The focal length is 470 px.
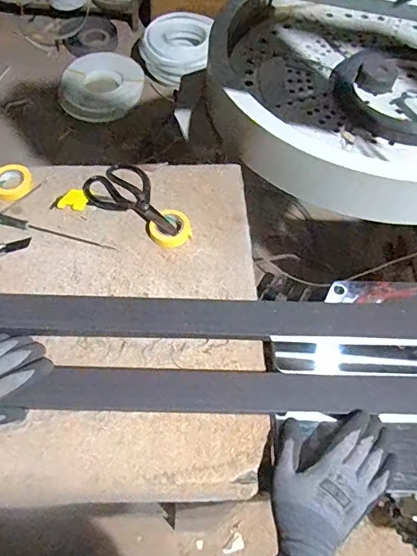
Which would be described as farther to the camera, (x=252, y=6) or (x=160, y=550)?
(x=160, y=550)

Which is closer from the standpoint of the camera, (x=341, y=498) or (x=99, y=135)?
(x=341, y=498)

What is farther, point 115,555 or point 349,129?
point 115,555

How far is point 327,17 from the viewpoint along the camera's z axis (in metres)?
1.04

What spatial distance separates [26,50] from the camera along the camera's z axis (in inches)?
88.85

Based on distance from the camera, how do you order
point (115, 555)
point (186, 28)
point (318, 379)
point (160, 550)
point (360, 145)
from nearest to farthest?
point (318, 379) → point (360, 145) → point (115, 555) → point (160, 550) → point (186, 28)

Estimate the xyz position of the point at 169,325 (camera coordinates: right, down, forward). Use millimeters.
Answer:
(-51, 60, 603)

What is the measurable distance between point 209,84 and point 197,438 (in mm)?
673

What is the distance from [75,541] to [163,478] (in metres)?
0.81

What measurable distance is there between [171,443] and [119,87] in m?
1.98

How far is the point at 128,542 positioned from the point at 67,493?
37.39 inches

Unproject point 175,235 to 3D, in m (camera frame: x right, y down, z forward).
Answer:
(-0.051, -0.067, 0.724)

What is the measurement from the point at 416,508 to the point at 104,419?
1.988 ft

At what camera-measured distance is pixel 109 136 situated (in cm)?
211.3

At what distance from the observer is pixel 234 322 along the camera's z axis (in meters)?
0.60

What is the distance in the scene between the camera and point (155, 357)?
2.074 ft

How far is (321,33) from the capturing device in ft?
3.31

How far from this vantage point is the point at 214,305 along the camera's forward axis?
0.60 m

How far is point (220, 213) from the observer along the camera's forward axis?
0.76 m

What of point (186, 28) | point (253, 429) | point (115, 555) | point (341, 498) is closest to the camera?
point (341, 498)

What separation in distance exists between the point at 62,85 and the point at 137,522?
6.019 feet

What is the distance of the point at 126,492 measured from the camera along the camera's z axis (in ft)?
1.83

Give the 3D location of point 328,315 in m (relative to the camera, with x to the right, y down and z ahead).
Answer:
(0.153, 0.047, 0.613)
